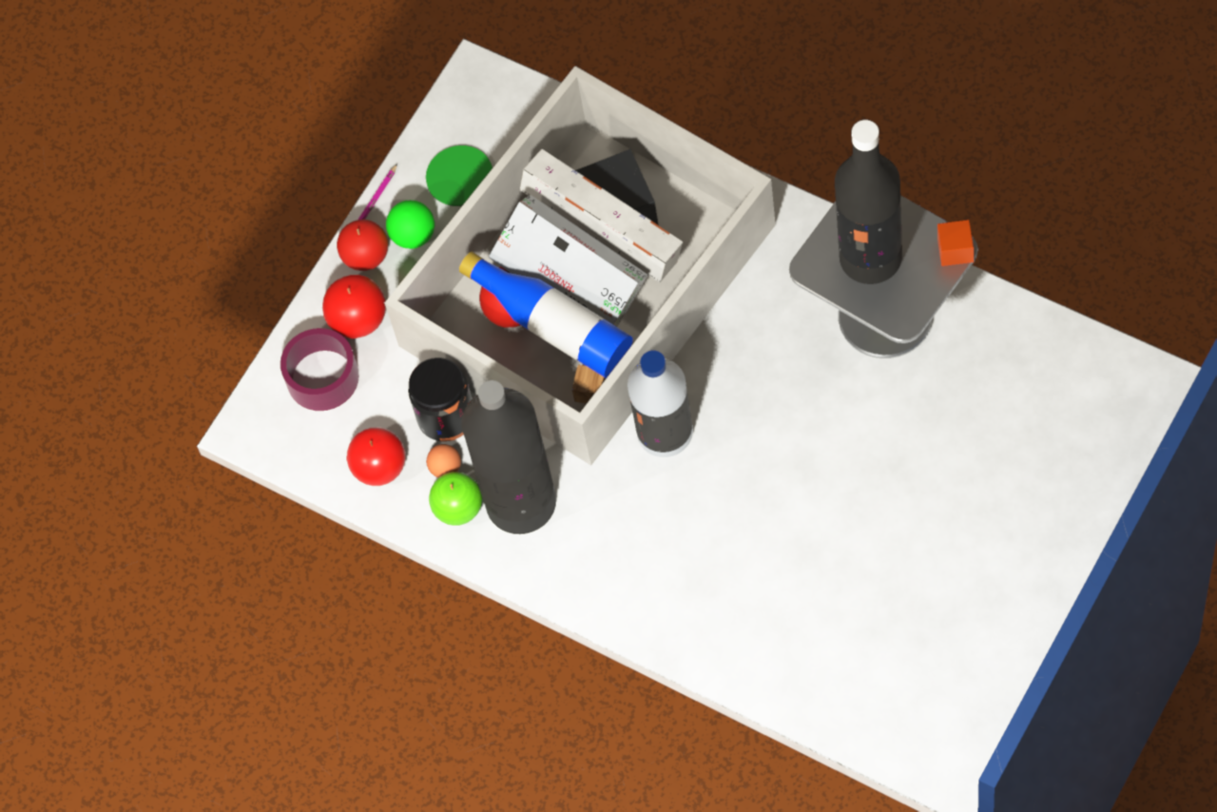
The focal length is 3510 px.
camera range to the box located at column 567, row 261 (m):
4.31
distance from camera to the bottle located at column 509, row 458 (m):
4.09
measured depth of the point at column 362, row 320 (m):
4.37
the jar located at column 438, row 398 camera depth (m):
4.27
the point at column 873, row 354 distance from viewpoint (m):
4.34
